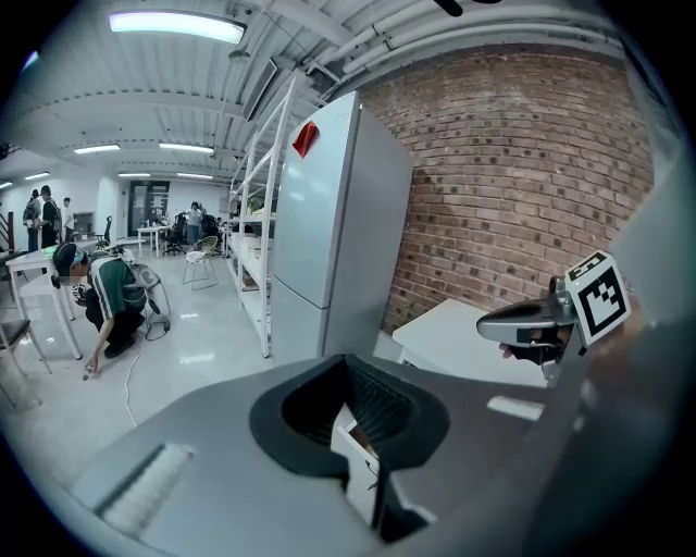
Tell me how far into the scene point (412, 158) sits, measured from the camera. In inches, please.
about 30.8 in
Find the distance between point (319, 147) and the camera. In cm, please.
about 54.2 cm
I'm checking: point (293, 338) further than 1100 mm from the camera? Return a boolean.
false
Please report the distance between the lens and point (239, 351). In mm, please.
about 1085 mm
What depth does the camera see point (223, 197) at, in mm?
about 3955 mm
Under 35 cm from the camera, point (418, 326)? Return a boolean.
false
